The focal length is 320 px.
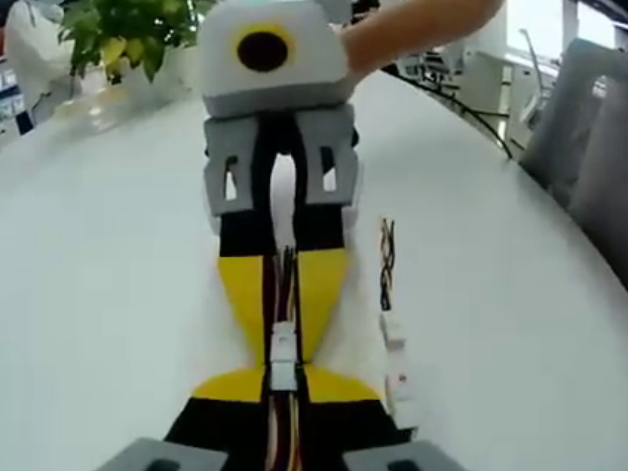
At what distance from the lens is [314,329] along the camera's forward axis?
4.90 inches

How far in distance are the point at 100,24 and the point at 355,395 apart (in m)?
0.669

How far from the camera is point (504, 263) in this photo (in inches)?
6.89

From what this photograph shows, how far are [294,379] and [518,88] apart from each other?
3.453m

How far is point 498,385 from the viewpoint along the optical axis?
113 mm

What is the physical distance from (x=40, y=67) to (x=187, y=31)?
0.927 metres

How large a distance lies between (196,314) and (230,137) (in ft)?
0.315

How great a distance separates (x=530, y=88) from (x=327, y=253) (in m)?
3.264

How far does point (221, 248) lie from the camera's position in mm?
135

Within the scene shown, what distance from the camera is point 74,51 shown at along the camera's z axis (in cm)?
42.5

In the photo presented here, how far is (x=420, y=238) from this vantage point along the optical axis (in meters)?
0.200

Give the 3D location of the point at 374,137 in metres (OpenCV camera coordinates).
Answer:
(0.071, -0.112, 0.345)

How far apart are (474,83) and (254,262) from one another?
3.959 meters

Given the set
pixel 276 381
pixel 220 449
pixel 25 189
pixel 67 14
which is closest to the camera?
pixel 220 449

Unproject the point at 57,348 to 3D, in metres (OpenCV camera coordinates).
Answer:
(-0.146, 0.068, 0.127)

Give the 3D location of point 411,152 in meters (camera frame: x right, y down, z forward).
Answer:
(0.104, -0.086, 0.311)

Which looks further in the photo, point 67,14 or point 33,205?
point 67,14

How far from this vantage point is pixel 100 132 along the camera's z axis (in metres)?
0.482

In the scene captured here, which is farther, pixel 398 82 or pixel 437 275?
pixel 398 82

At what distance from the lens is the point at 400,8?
22.5 cm

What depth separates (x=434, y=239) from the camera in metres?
0.197

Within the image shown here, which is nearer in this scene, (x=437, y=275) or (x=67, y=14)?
(x=437, y=275)

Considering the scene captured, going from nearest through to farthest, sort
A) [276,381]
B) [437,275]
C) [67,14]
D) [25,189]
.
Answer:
[276,381], [437,275], [25,189], [67,14]
